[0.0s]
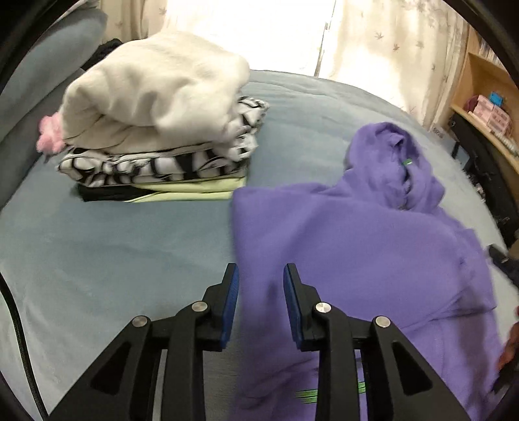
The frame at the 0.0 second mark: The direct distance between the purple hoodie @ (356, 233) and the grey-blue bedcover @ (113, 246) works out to 10 in.
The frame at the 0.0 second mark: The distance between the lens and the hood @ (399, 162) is 12 in.
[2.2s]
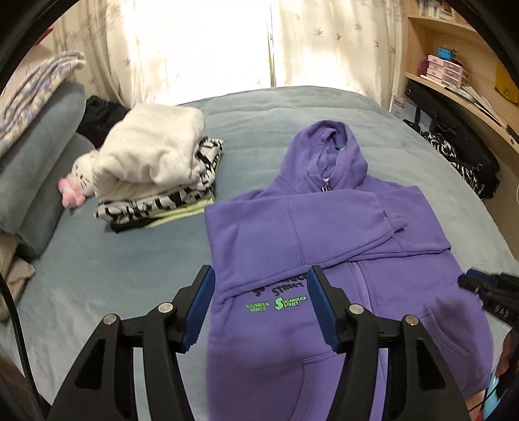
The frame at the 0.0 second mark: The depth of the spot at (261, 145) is 12 in.
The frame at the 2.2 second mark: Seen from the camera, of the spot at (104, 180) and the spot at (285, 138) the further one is the spot at (285, 138).
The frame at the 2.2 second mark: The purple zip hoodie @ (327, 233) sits 13 in from the camera.
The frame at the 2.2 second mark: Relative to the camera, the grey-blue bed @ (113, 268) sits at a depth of 12 in.
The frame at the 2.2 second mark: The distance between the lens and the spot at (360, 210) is 14 in.
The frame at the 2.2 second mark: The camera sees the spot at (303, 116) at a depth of 27 in.
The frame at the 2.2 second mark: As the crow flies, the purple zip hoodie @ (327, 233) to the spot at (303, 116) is 22 in.
